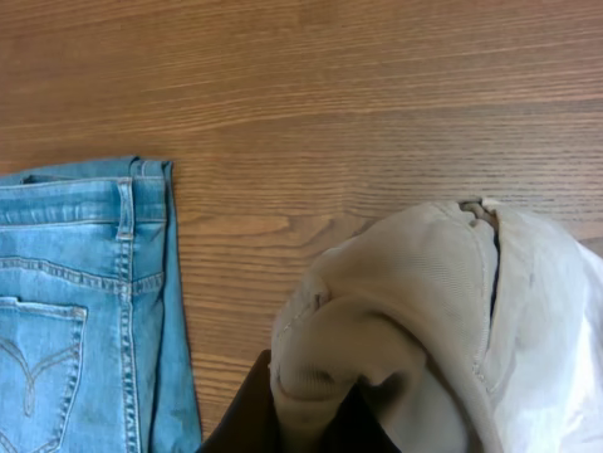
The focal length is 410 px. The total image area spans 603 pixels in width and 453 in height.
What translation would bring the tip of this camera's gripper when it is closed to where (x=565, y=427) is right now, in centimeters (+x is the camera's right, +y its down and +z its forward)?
(16.7, 9.2, 15.7)

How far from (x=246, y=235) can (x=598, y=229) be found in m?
0.27

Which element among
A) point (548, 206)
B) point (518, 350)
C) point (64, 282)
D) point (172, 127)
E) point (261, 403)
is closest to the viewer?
point (261, 403)

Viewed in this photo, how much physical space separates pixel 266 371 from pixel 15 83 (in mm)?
531

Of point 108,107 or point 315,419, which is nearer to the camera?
point 315,419

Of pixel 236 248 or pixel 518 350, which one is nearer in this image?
pixel 518 350

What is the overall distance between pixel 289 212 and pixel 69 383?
0.24 m

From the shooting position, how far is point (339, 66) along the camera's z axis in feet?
1.15

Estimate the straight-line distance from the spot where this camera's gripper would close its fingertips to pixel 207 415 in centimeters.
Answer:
29.7

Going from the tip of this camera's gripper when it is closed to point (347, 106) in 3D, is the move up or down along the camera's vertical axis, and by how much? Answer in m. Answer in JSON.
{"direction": "up", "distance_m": 0.135}

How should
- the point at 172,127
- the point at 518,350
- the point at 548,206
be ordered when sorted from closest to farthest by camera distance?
the point at 518,350 → the point at 548,206 → the point at 172,127

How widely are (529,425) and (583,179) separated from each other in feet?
0.57

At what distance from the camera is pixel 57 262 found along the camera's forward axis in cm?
35.3

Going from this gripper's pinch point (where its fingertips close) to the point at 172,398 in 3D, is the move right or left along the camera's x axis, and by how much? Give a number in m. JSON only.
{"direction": "left", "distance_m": 0.109}

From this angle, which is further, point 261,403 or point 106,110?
point 106,110

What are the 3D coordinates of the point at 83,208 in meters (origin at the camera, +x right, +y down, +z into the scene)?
(-0.184, -0.015, 0.343)

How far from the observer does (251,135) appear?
14.50 inches

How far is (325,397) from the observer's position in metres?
0.07

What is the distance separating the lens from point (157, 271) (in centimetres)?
35.2

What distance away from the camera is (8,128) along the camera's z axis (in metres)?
0.46

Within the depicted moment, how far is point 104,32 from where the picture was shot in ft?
1.42

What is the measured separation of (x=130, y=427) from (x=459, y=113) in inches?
14.19

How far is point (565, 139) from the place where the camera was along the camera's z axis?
295mm

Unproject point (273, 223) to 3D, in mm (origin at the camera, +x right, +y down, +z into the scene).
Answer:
(-24, -3, 353)

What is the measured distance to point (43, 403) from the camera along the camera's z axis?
354mm

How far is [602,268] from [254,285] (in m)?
0.25

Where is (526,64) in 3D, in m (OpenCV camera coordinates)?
(0.172, -0.123, 0.308)
